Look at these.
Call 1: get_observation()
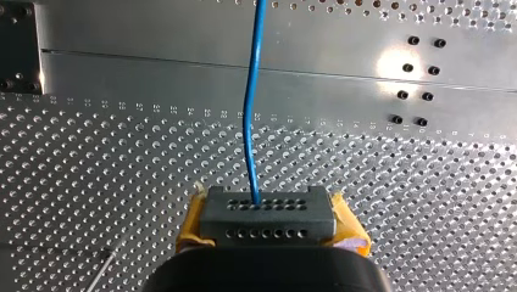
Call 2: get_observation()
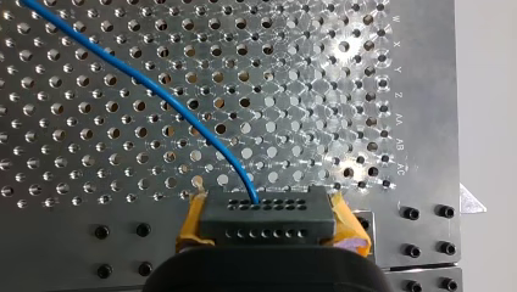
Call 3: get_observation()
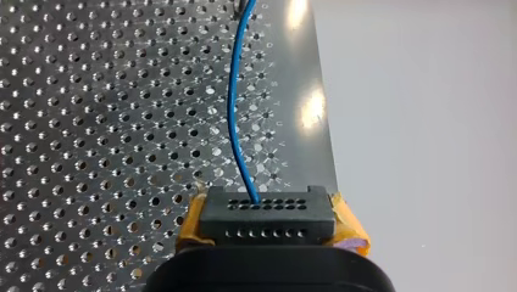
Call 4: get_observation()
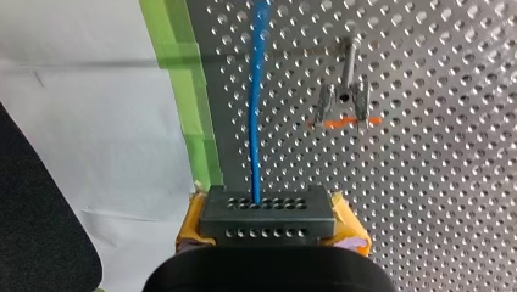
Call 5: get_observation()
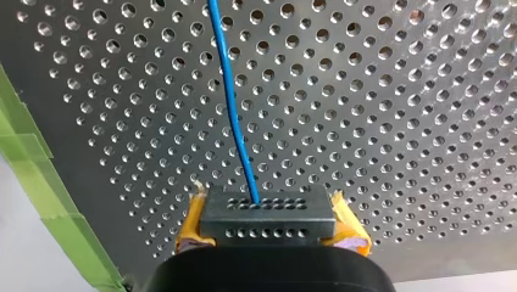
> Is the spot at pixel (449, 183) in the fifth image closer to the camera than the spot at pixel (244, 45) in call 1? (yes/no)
yes
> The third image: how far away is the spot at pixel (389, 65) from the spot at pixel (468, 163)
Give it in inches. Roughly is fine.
5
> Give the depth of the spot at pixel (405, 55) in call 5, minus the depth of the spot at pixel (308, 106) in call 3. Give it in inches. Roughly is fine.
-4
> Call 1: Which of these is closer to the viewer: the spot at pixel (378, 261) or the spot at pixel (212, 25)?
spot at pixel (212, 25)
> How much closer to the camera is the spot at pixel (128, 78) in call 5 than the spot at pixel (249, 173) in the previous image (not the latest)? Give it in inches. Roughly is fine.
7
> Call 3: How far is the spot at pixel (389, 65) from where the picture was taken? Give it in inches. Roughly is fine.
15
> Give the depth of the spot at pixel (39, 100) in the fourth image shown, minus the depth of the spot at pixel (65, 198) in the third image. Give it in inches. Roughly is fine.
6
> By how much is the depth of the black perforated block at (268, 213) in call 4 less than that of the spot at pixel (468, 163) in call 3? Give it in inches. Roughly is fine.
11
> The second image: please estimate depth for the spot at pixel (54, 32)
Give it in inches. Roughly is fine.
11
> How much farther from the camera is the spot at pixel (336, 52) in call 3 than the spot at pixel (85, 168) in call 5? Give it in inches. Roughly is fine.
3
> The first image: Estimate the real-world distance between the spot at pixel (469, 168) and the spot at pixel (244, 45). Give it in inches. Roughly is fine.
12
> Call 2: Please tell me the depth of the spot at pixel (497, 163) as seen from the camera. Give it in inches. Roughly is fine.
13
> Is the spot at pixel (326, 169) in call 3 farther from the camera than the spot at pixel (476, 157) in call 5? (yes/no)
yes
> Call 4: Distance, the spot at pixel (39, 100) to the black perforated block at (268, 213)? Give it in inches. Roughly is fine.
19
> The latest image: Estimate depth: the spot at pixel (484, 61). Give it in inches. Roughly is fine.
10
